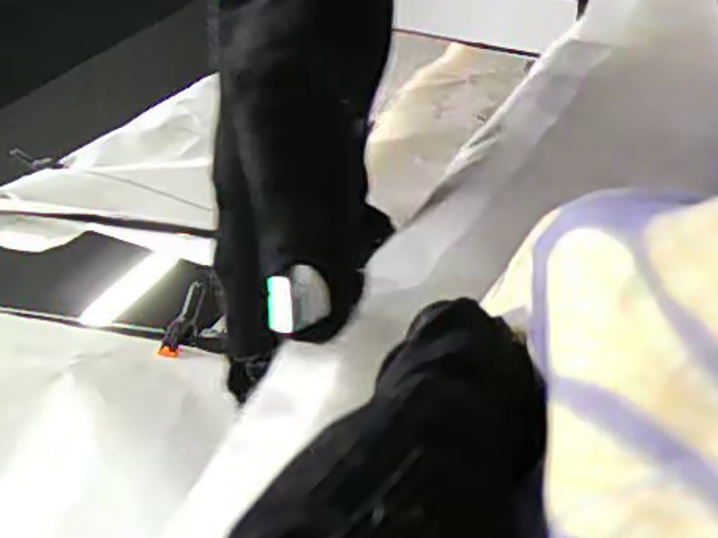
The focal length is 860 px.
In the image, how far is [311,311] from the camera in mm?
223

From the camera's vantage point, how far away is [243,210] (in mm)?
250

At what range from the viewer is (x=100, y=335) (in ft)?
3.70

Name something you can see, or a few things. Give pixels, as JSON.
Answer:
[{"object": "black glove", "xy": [398, 530]}]

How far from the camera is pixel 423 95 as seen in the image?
2246mm

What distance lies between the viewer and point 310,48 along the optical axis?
247 mm

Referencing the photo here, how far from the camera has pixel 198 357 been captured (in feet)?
3.64

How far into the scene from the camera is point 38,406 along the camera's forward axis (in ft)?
3.40

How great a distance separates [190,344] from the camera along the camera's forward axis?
3.716 feet
